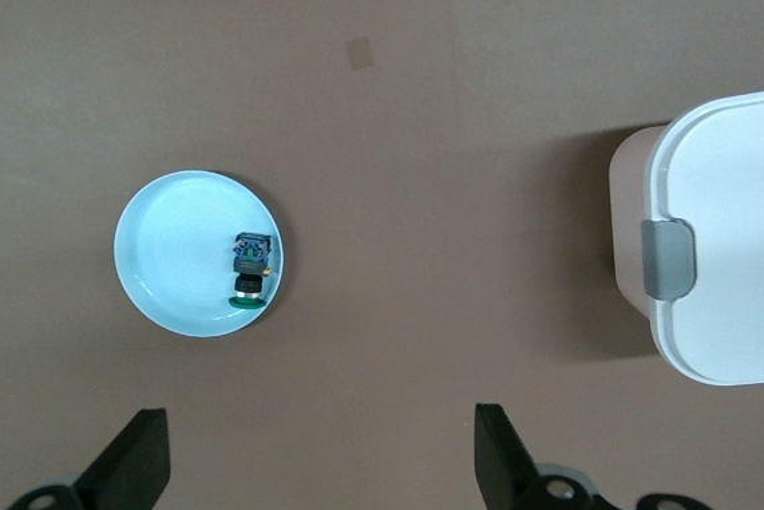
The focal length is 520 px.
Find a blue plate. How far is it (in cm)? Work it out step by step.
Location: (179, 226)
Opposite edges: (137, 193), (259, 315)
Size in the image = sqrt((259 - 137)^2 + (315 - 193)^2) = 173 px
Real size ≈ 18.5 cm
Distance from the camera = focal length * real size / size in the image = 520 * 18.5 / 173 = 55.6 cm
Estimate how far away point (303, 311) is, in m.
0.584
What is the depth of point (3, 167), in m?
0.570
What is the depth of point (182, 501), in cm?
62.9
